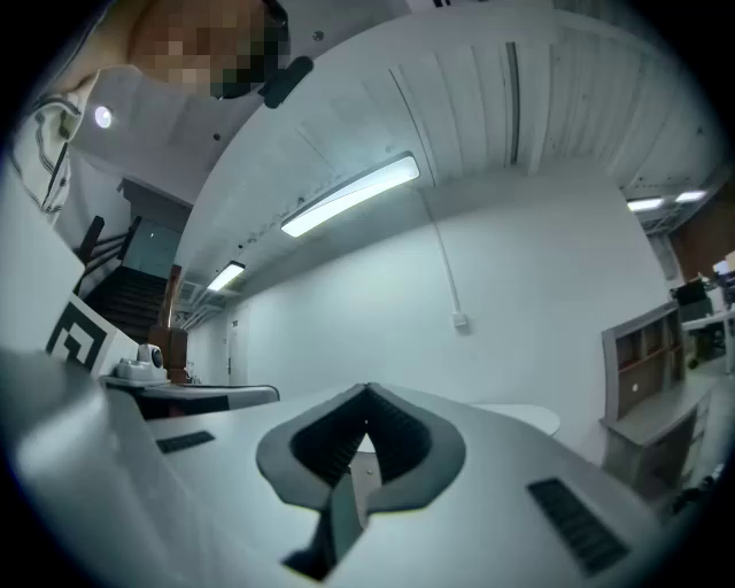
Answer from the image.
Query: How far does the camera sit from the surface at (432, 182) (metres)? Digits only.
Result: 1.40
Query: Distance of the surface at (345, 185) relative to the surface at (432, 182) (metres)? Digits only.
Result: 0.90
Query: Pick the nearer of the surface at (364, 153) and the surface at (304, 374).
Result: surface at (364, 153)
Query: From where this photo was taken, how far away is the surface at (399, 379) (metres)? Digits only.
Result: 1.21
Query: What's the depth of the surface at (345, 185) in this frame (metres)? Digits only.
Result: 1.03
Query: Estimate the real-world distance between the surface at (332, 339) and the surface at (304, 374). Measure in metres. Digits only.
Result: 0.53
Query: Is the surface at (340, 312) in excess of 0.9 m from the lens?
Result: Yes
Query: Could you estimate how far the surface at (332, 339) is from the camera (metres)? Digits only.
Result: 1.57
